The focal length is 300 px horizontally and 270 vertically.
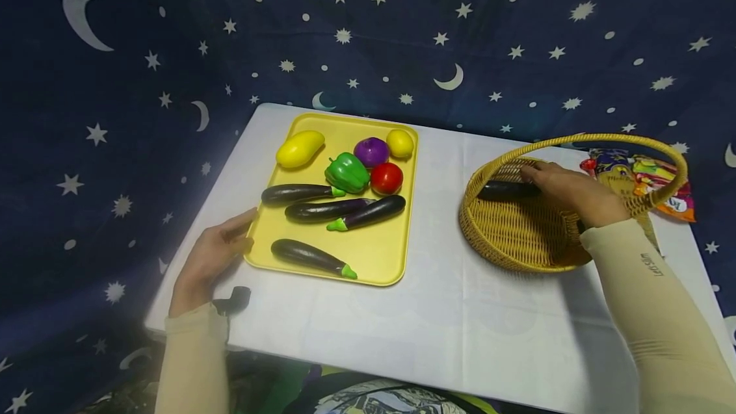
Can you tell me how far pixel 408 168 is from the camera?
0.68 m

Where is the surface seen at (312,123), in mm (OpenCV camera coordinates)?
(-133, -224, 731)

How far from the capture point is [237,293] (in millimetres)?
519

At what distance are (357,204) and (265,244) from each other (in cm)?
19.5

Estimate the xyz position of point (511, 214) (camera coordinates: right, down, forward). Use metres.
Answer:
(0.293, 0.016, 0.628)

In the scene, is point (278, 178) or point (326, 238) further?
point (278, 178)

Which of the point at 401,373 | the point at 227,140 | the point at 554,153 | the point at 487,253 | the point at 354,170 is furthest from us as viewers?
the point at 554,153

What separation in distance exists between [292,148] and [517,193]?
18.75 inches

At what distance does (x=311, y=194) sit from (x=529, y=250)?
443mm

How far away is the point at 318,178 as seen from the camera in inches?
26.05

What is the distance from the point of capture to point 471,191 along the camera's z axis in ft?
1.73

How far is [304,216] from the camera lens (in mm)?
591

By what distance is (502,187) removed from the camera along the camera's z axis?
61.5 cm

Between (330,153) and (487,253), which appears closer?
(487,253)

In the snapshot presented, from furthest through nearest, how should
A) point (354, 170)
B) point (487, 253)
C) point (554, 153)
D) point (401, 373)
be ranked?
1. point (554, 153)
2. point (354, 170)
3. point (487, 253)
4. point (401, 373)

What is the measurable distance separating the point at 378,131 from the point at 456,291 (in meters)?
0.42

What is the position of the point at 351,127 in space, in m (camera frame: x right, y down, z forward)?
(-0.039, -0.206, 0.714)

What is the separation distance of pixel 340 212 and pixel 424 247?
7.05 inches

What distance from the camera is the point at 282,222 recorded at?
1.919ft

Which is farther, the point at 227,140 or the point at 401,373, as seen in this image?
the point at 227,140

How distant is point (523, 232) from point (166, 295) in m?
0.69

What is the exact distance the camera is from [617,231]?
424mm

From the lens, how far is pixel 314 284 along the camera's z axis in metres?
0.54
